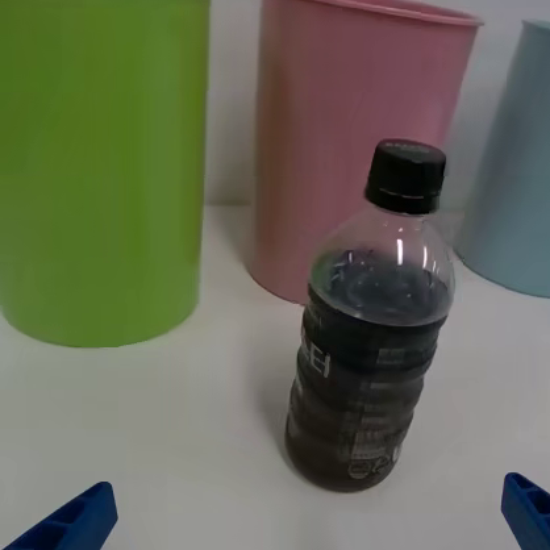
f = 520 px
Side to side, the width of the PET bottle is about 6.3 centimeters.
